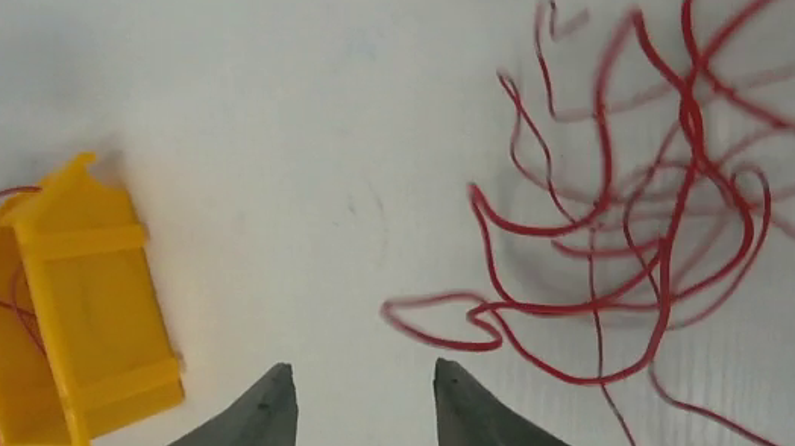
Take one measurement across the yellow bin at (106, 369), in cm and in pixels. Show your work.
Real span ≈ 14.8 cm
Opposite edges: (27, 193), (102, 435)
Span in the image = √((102 - 27)² + (435 - 193)²) = 253 px
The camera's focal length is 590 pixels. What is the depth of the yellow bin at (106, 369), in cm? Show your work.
Distance = focal length · real span / span in the image = 590 · 14.8 / 253 = 34.5 cm
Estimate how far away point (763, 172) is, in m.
0.190
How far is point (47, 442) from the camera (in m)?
0.366
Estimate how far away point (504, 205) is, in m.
0.243
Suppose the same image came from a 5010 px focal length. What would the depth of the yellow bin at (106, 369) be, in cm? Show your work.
Distance = focal length · real span / span in the image = 5010 · 14.8 / 253 = 293.1 cm
